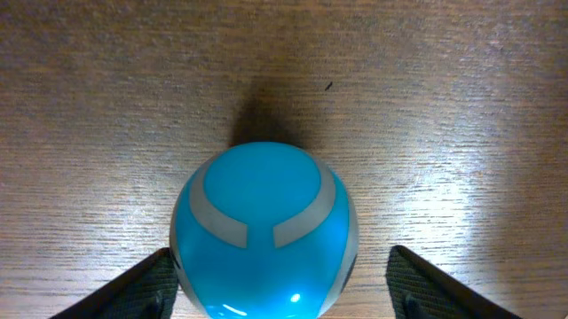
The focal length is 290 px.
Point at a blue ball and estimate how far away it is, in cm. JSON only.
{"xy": [264, 230], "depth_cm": 7.6}
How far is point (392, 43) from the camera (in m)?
0.101
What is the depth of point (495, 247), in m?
0.141
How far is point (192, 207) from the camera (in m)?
0.082
